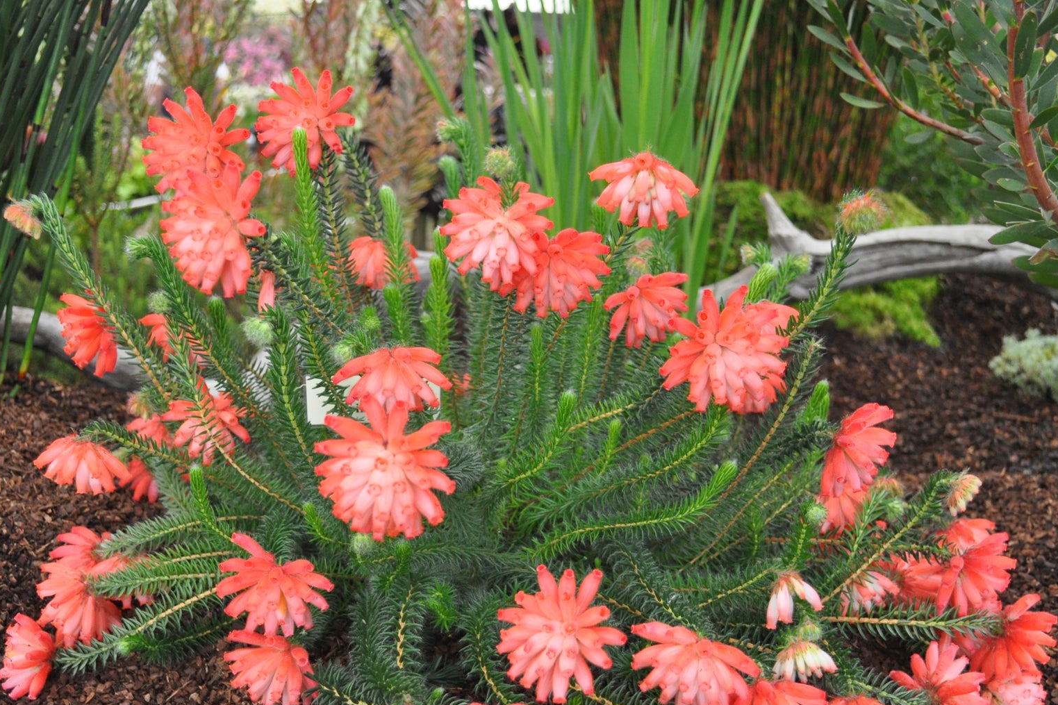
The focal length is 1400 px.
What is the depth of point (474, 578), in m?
0.716
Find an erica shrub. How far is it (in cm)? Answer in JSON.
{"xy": [515, 507], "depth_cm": 68.7}
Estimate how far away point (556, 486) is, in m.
0.676
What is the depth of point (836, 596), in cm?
69.5
